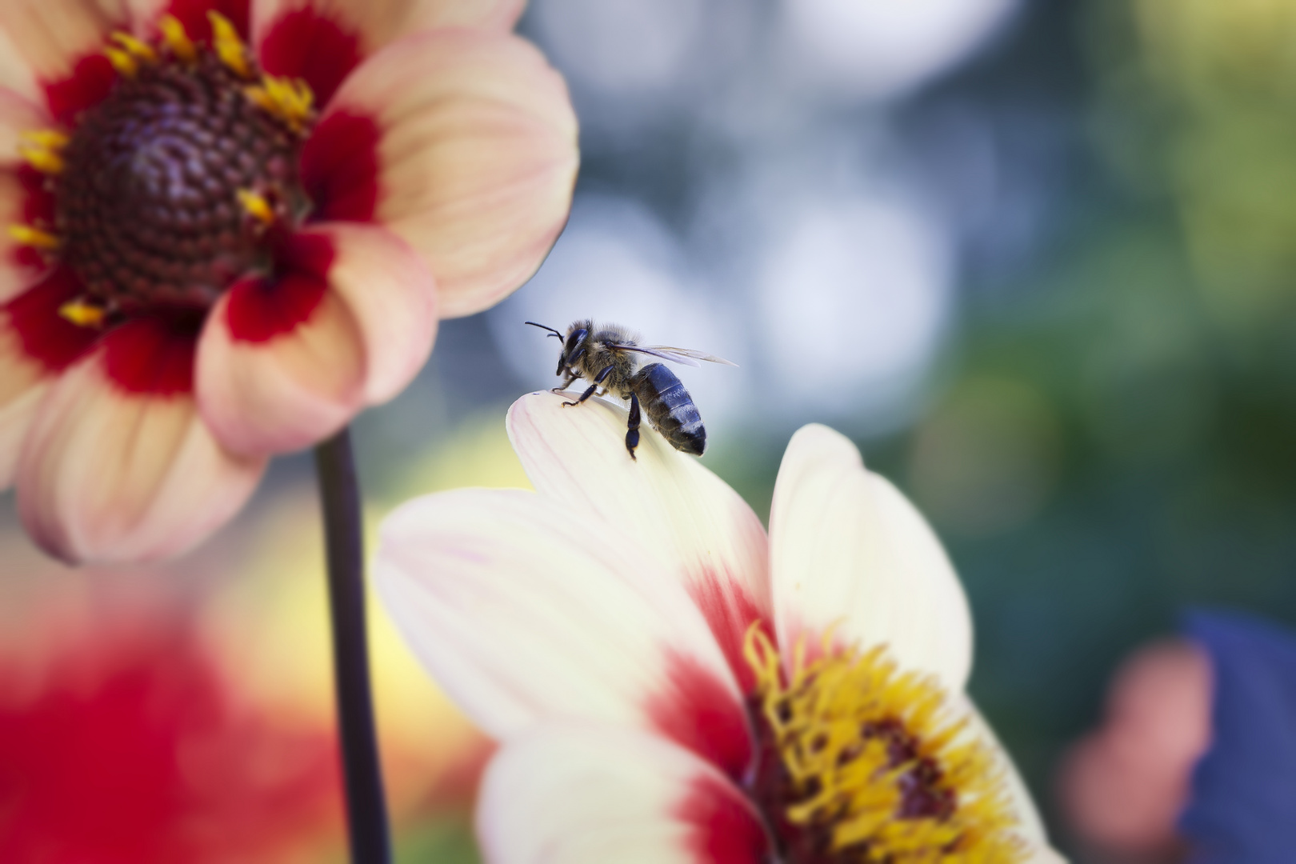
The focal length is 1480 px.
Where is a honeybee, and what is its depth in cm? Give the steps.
Pixel: (634, 382)
Edges: (528, 322), (704, 429)
Size in the image = sqrt((704 - 528)^2 + (429 - 322)^2) = 206 px
Actual size: about 1.4 cm
Depth = focal length * actual size / size in the image = 1480 * 1.4 / 206 = 10.1 cm
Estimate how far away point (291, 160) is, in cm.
6.3
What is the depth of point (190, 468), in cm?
5.7
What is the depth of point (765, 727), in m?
0.063
